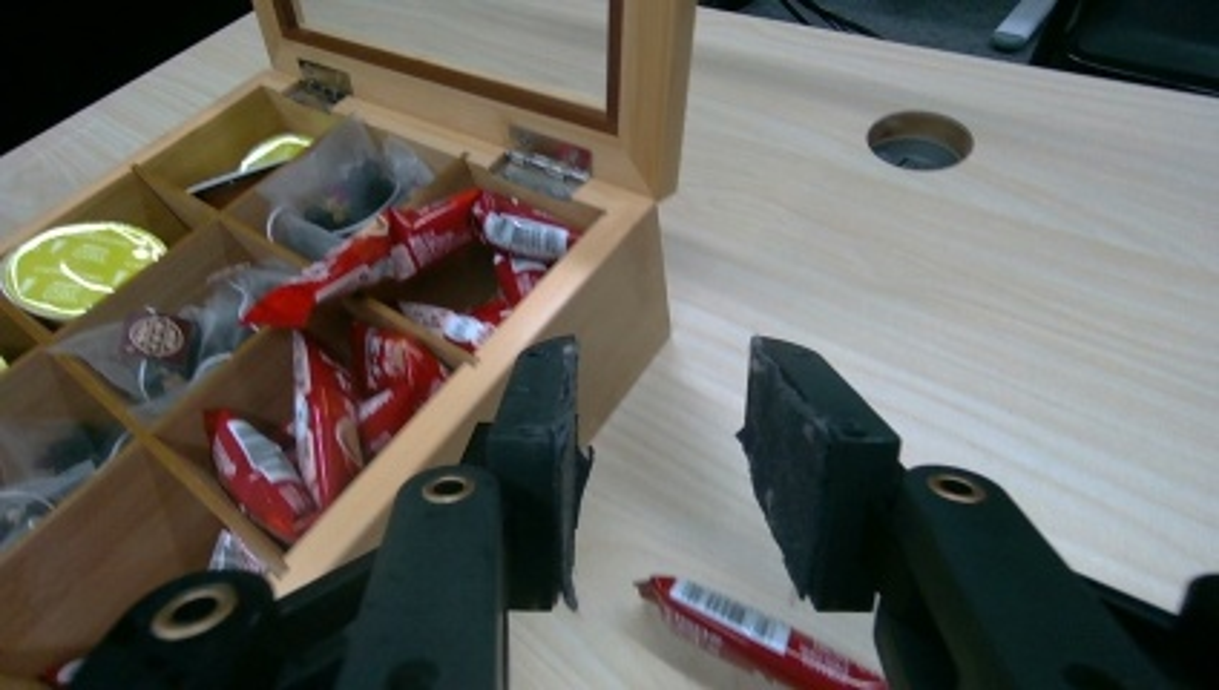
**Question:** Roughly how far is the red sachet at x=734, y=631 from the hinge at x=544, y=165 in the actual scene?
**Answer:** 16.4 centimetres

